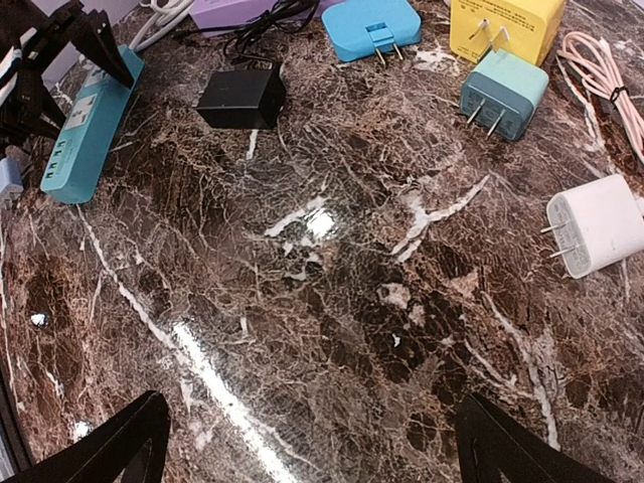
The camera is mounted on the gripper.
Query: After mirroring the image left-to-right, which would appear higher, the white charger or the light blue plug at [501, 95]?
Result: The light blue plug.
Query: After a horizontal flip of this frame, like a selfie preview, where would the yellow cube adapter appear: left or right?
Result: Left.
